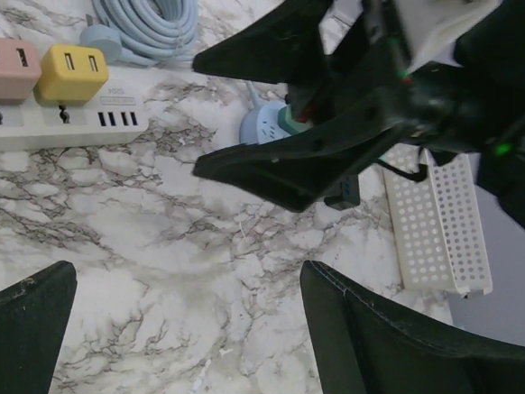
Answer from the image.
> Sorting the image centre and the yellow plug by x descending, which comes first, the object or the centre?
The centre.
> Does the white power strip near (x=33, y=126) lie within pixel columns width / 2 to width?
No.
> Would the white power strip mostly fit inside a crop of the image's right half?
No.
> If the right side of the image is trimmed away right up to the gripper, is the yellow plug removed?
No.
